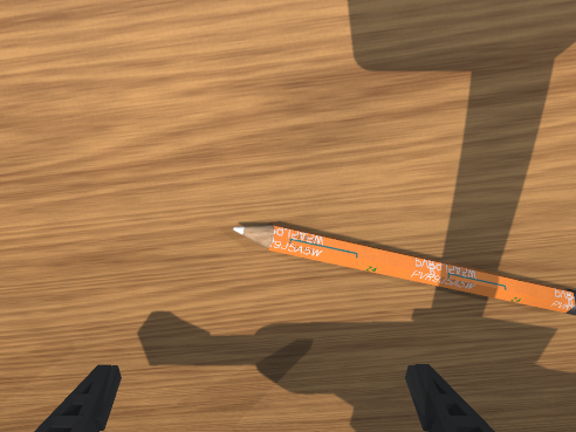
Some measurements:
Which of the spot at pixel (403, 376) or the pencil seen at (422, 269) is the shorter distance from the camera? the pencil seen at (422, 269)
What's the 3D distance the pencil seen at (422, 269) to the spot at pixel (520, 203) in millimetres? 38 millimeters
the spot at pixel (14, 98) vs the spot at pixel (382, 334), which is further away the spot at pixel (382, 334)
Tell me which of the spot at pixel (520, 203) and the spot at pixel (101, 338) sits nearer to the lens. the spot at pixel (520, 203)
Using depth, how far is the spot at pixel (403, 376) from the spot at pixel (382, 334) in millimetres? 40 millimeters
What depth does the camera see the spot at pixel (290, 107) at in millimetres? 115 millimeters
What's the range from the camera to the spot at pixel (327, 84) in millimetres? 112 millimeters
